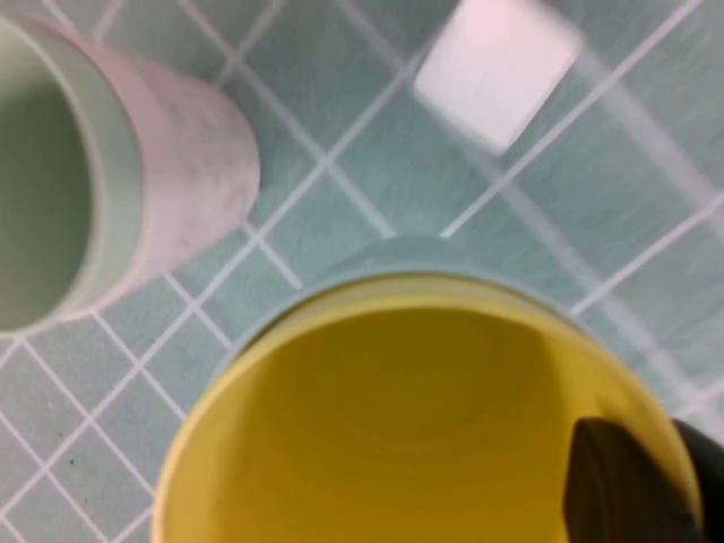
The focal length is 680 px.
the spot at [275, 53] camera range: 28.1 cm.
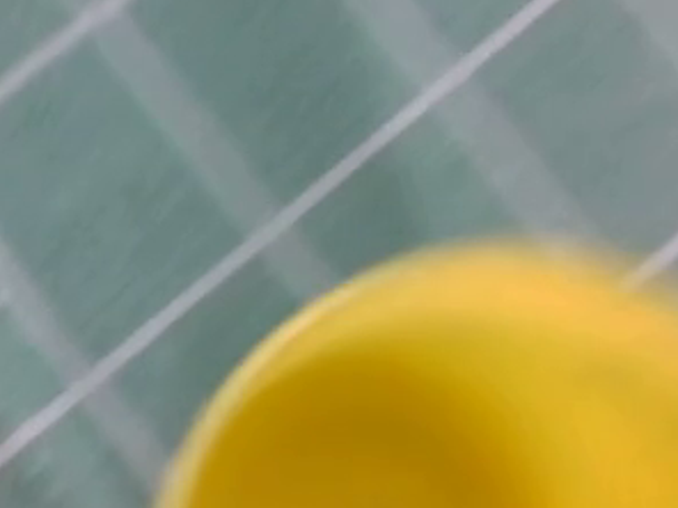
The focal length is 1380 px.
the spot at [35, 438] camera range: 26.3 cm.
